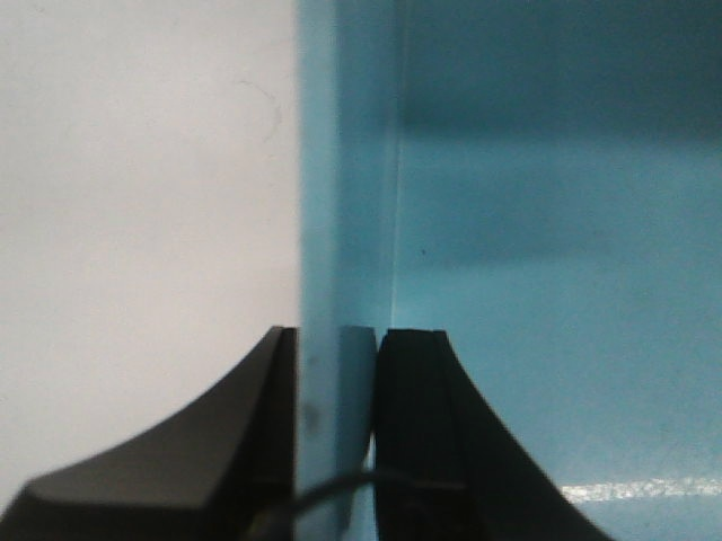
Q1. Determine whether the point at (628, 307) is positioned at a distance of less than 40 centimetres from the camera.
A1. yes

Q2. For my depth test, please say which of the point at (470, 441) and the point at (610, 407) is the farther object. Reply in plain English.
A2. Of the point at (470, 441) and the point at (610, 407), the more remote from the camera is the point at (610, 407).

Q3. How far does the point at (470, 441) sit from the point at (416, 317)? Reply in plain English.
A3. The direct distance between the point at (416, 317) and the point at (470, 441) works out to 12.5 centimetres.

Q4. how far between the point at (628, 307) and the point at (592, 381)
Reply in plain English.
A4. A string stretched from the point at (628, 307) to the point at (592, 381) would measure 2.8 centimetres.

Q5. I'd like to know the distance between the point at (610, 407) and the point at (403, 271). Reply in plain English.
A5. Taking depth into account, the point at (610, 407) and the point at (403, 271) are 8.3 centimetres apart.

Q6. Depth to the point at (457, 246), please. Reply in plain English.
A6. Looking through the camera, the point at (457, 246) is about 19.4 centimetres away.

Q7. How far does the camera sit from the point at (416, 317)? Reply in plain English.
A7. The estimated depth of the point at (416, 317) from the camera is 20.1 centimetres.

Q8. Estimate the distance from the camera to the point at (592, 381). Reply in plain English.
A8. Measured from the camera, the point at (592, 381) is 19.0 centimetres away.

